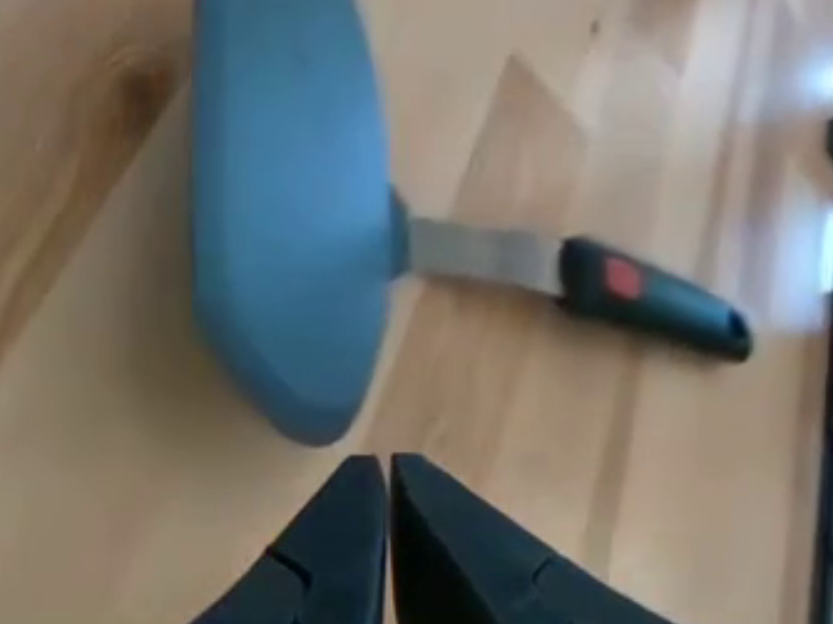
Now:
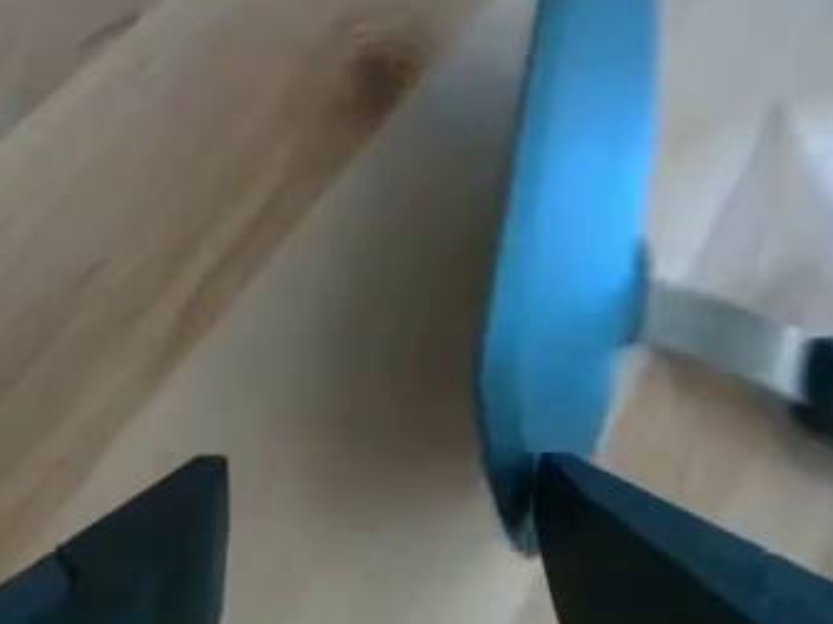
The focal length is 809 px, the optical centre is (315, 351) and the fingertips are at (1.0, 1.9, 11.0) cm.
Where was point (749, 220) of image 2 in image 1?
[505, 151]
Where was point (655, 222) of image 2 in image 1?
[403, 172]
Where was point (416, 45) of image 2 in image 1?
[172, 61]
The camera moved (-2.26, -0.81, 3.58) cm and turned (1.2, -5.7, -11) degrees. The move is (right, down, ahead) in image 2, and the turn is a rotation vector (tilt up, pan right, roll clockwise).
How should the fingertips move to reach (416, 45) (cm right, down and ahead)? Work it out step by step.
Match in image 1: (172, 61)
Lens distortion: small
Without the rotation = (172, 61) rotated by (-1.2, 5.7, 11) degrees = (309, 69)
Parallax in x = 309 - 416 = -107 px
Pixels from centre = 309 - 315 = -6 px
Depth = (focal length * move right - pixels from centre * move ahead) / parallax = (809 * (-2.26) - (-6) * 3.58) / (-107) = (-1828.34 - (-21.48)) / (-107) = -1806.86 / (-107) = 16.9 cm
Right of the camera = (x - centre x) * depth / focal length = (416 - 315) * 16.9 / 809 = 2.1 cm
Down from the camera = (y - centre y) * depth / focal length = (45 - 351) * 16.9 / 809 = -6.4 cm
Offset = (right, down, depth) - fingertips = (2.1, -6.4, 16.9) - (1.0, 1.9, 11.0) = (1.1, -8.3, 5.9) cm
Between the fingers? no
